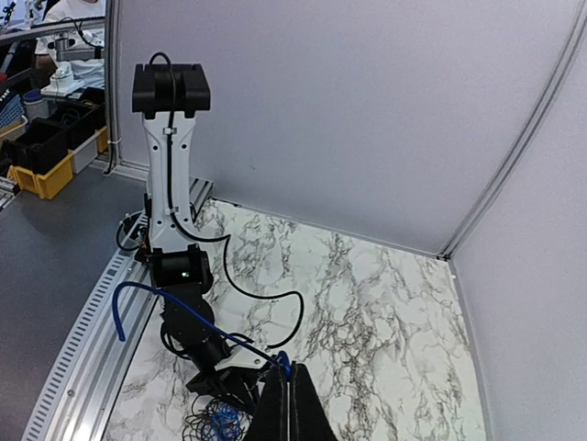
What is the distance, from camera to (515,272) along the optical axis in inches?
23.20

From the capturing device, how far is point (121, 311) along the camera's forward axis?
1.678ft

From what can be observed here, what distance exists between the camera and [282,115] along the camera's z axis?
0.70 m

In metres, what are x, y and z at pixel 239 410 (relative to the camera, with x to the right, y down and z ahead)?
(-0.068, 0.282, 0.405)

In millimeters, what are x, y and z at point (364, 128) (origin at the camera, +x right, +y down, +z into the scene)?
(183, -209, 701)

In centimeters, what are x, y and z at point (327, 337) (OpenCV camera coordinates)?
(8.2, 23.1, 58.2)

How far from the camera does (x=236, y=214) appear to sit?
77.9 centimetres

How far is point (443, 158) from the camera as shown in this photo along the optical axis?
72.0 centimetres

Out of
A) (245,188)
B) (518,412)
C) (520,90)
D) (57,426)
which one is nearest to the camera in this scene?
(57,426)

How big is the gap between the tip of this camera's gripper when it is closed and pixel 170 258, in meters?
0.33

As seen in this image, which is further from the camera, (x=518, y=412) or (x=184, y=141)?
(x=518, y=412)

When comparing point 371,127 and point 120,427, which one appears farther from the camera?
point 371,127

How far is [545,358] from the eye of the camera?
42.2cm

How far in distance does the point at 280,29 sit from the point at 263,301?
55.7cm

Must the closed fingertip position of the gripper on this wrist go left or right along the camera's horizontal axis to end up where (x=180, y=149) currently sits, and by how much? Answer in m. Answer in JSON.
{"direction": "left", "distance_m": 0.124}

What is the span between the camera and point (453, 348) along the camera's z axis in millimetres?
615

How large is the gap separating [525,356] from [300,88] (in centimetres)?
75.2

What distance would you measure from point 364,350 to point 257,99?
1.917ft

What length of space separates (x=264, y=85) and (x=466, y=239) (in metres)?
0.70

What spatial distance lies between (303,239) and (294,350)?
0.30 m

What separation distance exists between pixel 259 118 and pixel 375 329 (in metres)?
0.54

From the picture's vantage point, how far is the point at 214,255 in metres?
0.67

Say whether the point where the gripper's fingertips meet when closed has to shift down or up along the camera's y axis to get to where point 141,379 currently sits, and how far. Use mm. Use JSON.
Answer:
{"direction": "down", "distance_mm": 210}

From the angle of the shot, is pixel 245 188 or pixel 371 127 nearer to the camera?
pixel 371 127

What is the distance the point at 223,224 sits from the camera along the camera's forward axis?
745 millimetres

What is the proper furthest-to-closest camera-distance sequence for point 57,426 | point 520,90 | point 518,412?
point 520,90
point 518,412
point 57,426

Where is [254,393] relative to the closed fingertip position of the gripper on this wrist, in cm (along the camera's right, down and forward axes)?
(-4.6, 19.7, 30.8)
